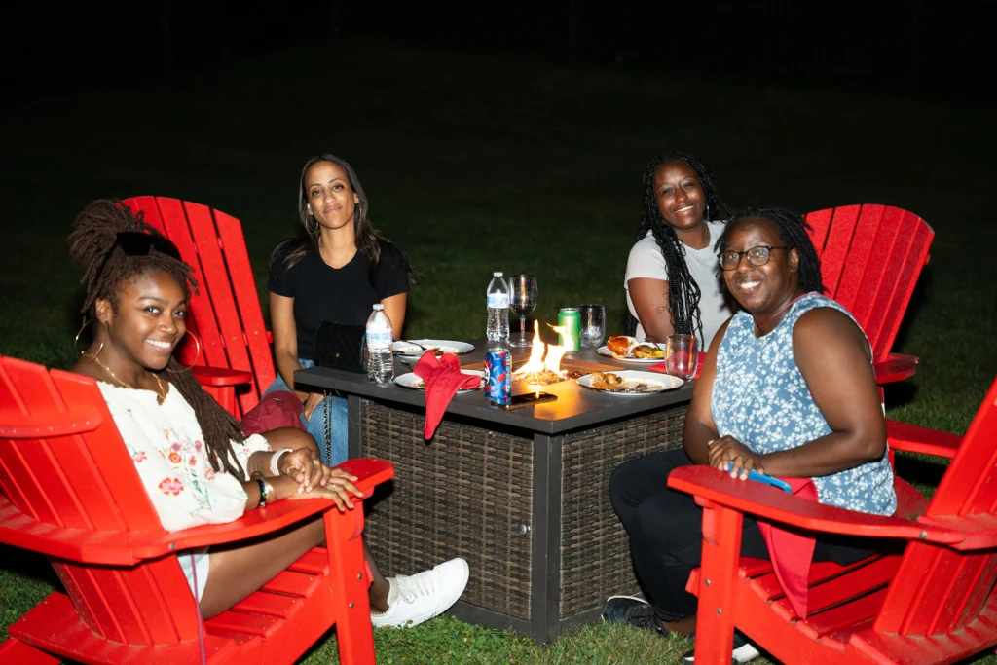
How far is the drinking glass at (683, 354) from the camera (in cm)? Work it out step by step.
Opposite edges: (683, 333), (683, 379)
Physical size ≈ 16.5 cm
Apparent size = 379 - 333 = 46 px
Focal length ≈ 1180 px
Depth = focal length · physical size / apparent size = 1180 · 16.5 / 46 = 423.3 cm
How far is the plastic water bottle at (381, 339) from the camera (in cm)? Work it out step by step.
Opposite edges: (378, 303), (380, 385)
Physical size ≈ 29.4 cm
Apparent size = √((380 - 378)² + (385 - 303)²) = 82 px
Depth = focal length · physical size / apparent size = 1180 · 29.4 / 82 = 423.1 cm
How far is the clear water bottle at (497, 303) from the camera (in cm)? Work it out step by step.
Opposite edges: (498, 271), (497, 342)
Physical size ≈ 30.1 cm
Apparent size = √((498 - 497)² + (342 - 271)²) = 71 px
Depth = focal length · physical size / apparent size = 1180 · 30.1 / 71 = 500.3 cm
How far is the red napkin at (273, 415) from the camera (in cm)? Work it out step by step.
Opposite edges: (241, 422), (303, 422)
Physical size ≈ 24.5 cm
Apparent size = 303 - 241 = 62 px
Depth = focal length · physical size / apparent size = 1180 · 24.5 / 62 = 466.3 cm
